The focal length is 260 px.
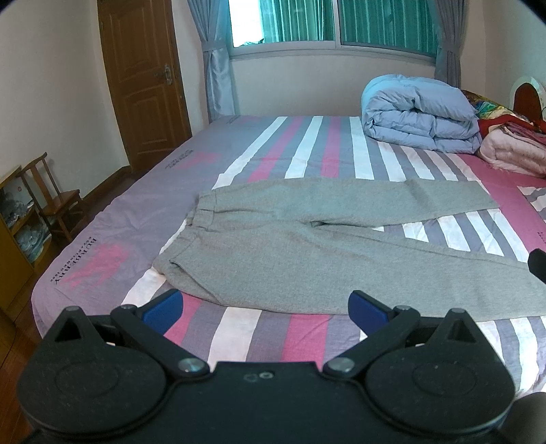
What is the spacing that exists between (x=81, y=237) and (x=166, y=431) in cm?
73.8

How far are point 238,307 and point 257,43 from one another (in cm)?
195.3

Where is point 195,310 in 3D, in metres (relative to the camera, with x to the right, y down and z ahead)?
(-0.111, 0.116, 0.378)

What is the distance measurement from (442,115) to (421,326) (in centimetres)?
108.2

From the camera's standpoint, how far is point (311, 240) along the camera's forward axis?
468 millimetres

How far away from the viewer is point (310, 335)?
13.08 inches

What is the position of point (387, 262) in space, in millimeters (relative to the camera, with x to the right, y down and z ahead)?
(224, 47, 431)

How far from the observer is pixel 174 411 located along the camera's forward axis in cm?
4.5

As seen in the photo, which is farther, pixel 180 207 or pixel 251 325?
pixel 180 207

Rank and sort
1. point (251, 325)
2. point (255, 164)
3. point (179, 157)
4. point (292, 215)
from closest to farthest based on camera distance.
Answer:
point (251, 325)
point (292, 215)
point (255, 164)
point (179, 157)

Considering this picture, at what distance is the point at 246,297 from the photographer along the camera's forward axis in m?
0.39

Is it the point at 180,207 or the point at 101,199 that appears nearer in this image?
the point at 180,207

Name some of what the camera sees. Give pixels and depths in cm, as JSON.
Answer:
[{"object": "grey pants", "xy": [307, 246], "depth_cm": 46.1}, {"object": "striped bed", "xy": [113, 218], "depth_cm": 63.2}]

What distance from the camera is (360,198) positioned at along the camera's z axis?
0.59 meters

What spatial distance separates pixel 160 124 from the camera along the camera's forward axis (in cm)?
197.9

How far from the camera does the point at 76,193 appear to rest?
143.5 cm

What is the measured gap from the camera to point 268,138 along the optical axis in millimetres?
1009

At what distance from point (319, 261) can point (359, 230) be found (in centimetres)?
12.8
